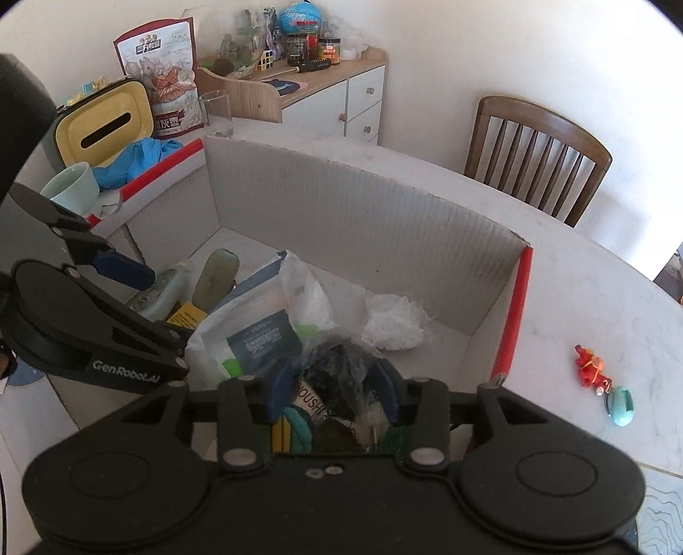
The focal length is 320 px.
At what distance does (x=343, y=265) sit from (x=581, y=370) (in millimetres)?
245

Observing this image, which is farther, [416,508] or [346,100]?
[346,100]

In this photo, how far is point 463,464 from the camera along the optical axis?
0.174 ft

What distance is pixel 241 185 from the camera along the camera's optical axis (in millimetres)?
267

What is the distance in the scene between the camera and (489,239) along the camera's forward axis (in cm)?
18.0

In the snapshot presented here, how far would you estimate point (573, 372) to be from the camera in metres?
0.23

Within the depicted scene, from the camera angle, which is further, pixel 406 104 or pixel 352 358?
pixel 406 104

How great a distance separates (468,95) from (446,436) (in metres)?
1.08

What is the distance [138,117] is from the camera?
0.40 m

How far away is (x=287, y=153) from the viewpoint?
0.724ft

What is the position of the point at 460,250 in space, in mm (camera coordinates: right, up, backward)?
(83, 27, -198)

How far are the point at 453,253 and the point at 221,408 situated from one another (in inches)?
7.00

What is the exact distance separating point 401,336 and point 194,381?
0.14 metres

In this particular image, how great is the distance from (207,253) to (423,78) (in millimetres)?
948

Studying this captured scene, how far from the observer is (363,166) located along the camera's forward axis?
0.41 meters

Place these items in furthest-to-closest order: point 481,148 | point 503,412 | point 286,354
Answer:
1. point 481,148
2. point 286,354
3. point 503,412

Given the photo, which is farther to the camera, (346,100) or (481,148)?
(481,148)

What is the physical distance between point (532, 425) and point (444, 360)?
0.18 m

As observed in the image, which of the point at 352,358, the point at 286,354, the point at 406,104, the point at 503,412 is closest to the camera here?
the point at 503,412

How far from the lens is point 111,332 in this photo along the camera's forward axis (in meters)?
0.10

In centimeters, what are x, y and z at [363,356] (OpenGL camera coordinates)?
(1.2, -2.7, -13.2)

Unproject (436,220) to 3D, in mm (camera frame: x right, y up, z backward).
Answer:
(65, 46, -195)

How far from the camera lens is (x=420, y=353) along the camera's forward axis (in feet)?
0.79
